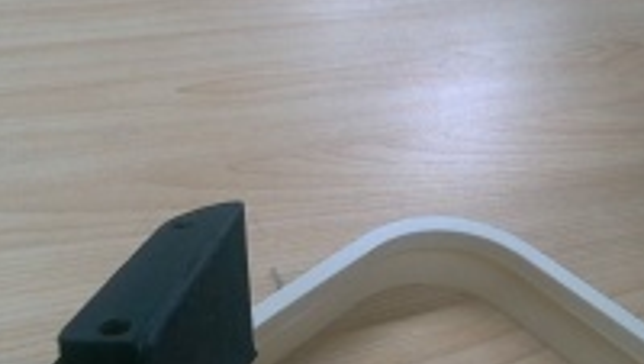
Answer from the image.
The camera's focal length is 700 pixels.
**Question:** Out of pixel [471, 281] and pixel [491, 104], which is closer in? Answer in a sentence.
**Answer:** That's pixel [471, 281].

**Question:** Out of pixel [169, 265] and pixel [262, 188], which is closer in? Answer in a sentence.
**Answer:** That's pixel [169, 265].

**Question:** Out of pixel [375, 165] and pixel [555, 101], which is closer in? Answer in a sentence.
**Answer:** That's pixel [375, 165].

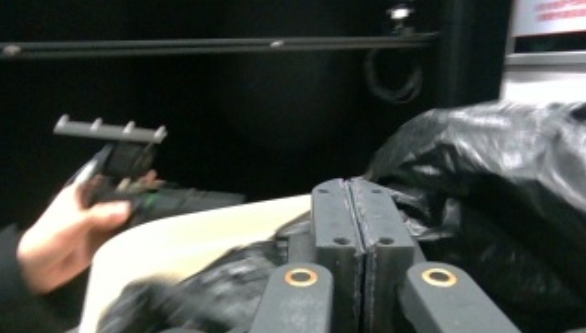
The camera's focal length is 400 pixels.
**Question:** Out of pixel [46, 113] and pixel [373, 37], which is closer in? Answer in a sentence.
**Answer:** That's pixel [46, 113].

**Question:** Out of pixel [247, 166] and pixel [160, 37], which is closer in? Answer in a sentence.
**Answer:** That's pixel [160, 37].

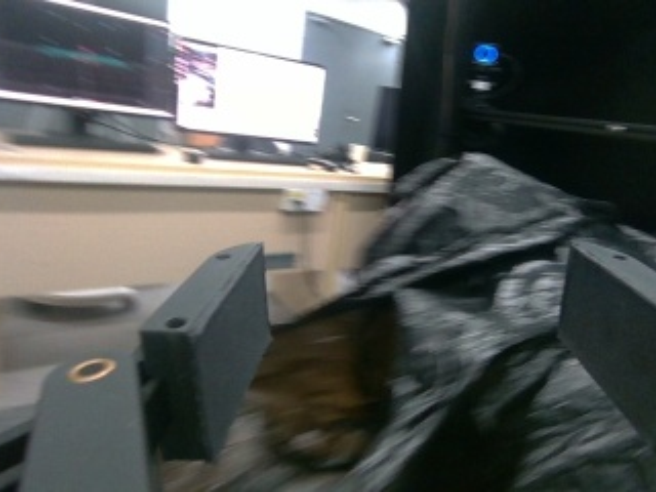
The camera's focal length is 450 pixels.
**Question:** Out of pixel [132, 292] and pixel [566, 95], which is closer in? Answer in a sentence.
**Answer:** That's pixel [566, 95].

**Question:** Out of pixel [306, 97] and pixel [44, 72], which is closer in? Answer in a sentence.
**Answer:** That's pixel [44, 72].

